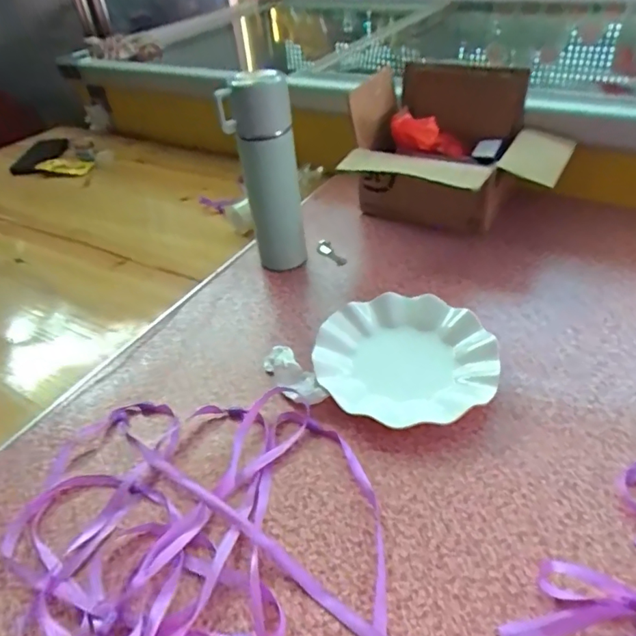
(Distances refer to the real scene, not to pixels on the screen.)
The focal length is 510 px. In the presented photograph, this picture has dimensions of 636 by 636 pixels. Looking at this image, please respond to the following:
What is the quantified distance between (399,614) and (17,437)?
39.5 cm

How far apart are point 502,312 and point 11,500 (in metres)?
0.54

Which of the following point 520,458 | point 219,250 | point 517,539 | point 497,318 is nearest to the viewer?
point 517,539

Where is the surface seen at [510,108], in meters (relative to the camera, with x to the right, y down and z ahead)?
(0.265, -0.289, 0.696)

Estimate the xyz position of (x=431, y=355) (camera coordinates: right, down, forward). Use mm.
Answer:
(120, 39, 533)

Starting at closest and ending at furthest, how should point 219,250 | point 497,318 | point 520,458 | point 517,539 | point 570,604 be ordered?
1. point 570,604
2. point 517,539
3. point 520,458
4. point 497,318
5. point 219,250

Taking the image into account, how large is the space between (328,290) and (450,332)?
0.17 metres

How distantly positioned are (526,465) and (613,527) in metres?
0.07

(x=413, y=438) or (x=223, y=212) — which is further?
(x=223, y=212)

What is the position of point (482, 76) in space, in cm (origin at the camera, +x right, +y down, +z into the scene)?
(22.9, -33.6, 70.4)

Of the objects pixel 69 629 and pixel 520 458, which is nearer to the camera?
pixel 69 629

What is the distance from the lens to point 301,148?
111.8 cm

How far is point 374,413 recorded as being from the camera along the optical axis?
1.544 ft

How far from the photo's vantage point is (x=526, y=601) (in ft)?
1.17

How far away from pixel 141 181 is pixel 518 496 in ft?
3.27

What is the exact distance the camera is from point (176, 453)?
0.48m

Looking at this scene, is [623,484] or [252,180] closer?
[623,484]

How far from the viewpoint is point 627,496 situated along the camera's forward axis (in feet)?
1.33

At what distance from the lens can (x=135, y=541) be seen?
41.4cm

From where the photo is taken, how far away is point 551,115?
2.258 ft

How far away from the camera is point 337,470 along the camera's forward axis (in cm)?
45.1

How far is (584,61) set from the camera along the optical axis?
1.80 m

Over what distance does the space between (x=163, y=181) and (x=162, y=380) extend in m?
0.68
